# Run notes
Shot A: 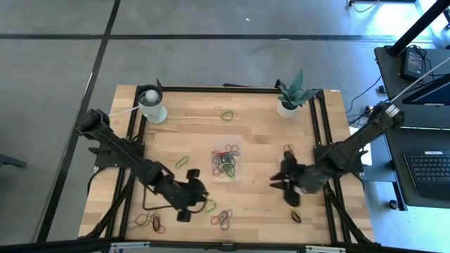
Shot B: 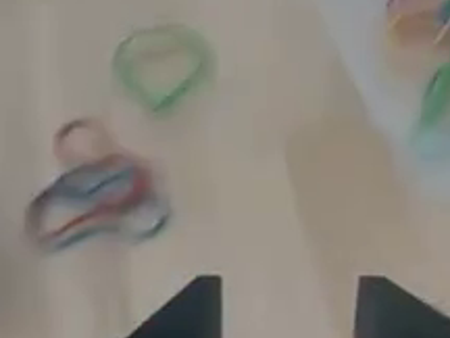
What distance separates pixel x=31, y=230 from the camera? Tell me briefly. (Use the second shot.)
It's roughly 0.378 m from the lens.
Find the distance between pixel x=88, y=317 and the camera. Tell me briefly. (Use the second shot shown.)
It's 0.340 m away.
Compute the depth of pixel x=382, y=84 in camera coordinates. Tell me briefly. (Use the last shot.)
The depth is 0.342 m.
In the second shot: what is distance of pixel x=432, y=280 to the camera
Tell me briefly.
0.290 m or so.
